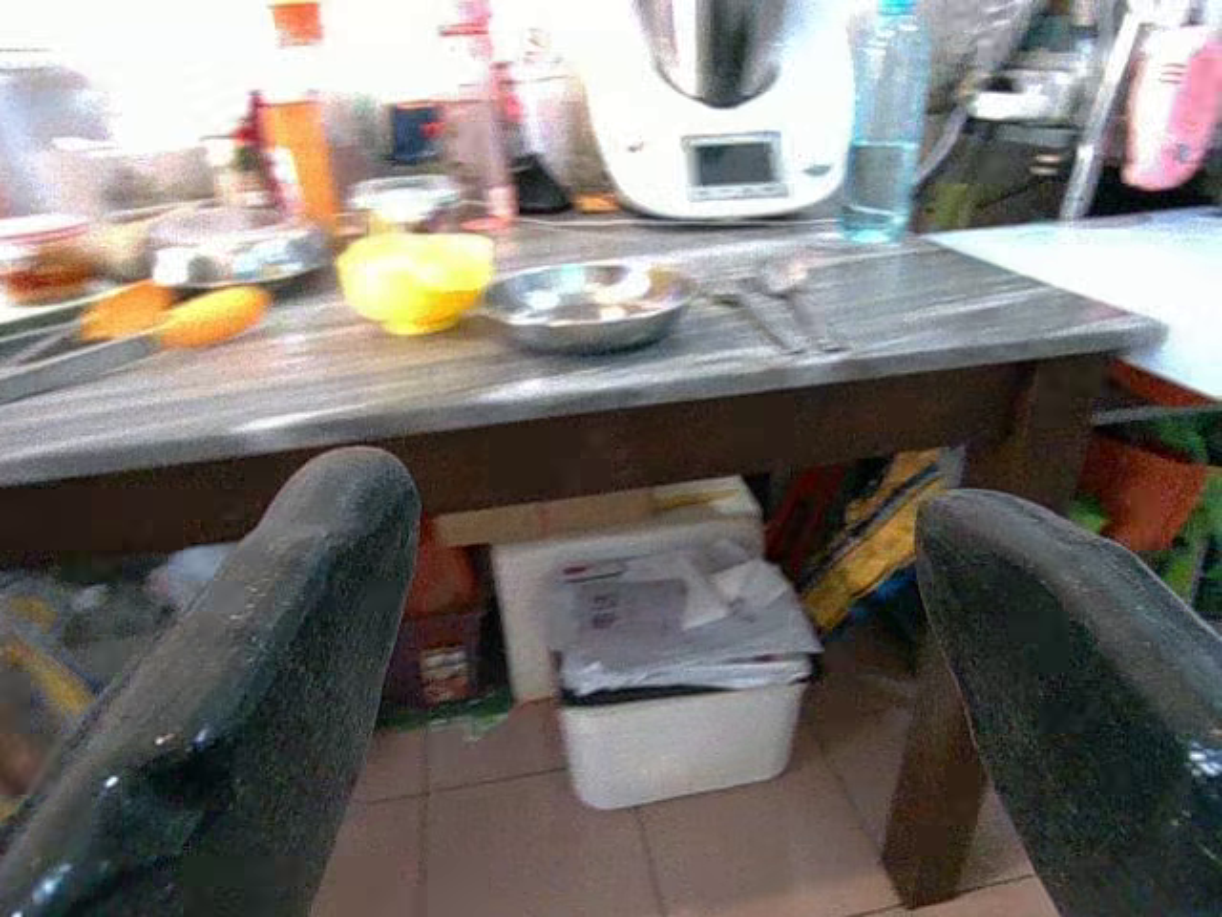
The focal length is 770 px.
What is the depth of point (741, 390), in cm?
48.5
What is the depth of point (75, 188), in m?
0.884
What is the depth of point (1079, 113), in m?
0.862
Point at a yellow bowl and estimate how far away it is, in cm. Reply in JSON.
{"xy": [409, 281], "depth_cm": 52.7}
